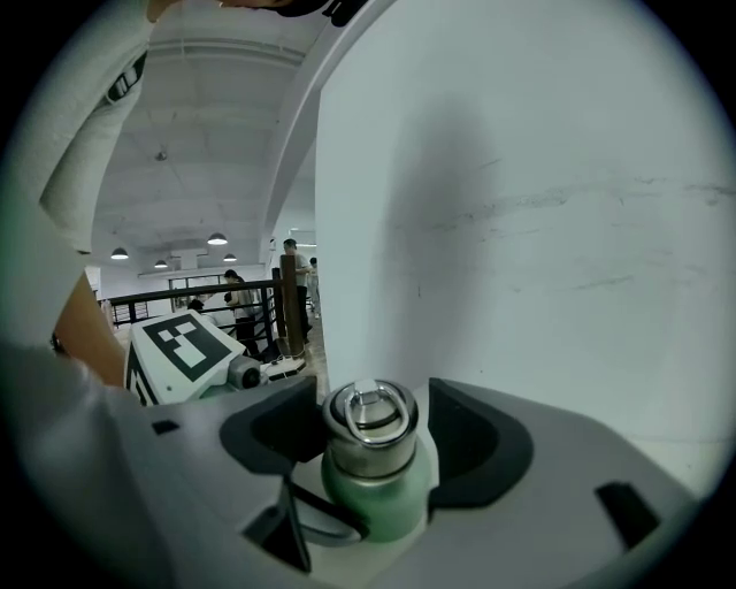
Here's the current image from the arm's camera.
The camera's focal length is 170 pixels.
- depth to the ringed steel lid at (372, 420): 0.072 metres.
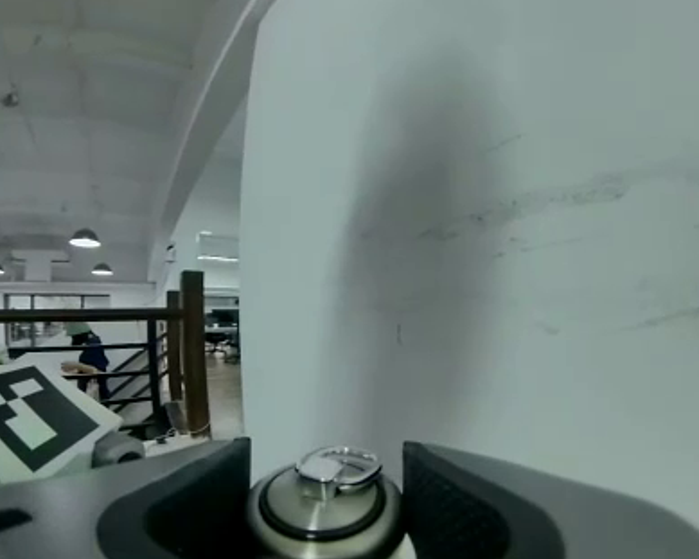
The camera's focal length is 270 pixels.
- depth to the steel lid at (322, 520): 0.069 metres.
